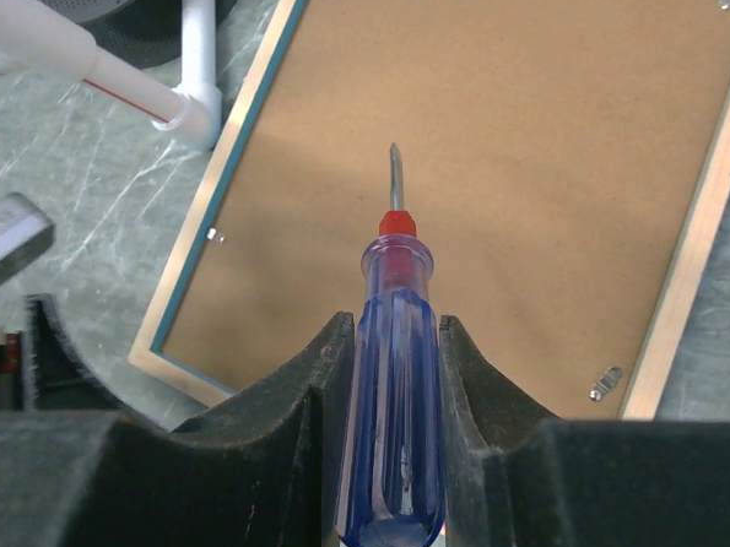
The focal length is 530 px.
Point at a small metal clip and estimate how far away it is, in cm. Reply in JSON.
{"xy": [606, 383], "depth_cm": 30.2}
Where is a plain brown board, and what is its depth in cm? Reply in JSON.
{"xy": [560, 85], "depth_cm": 34.5}
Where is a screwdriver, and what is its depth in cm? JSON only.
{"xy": [393, 474], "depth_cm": 10.9}
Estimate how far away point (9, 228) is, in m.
0.25
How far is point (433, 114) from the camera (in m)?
0.37
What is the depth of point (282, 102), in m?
0.41
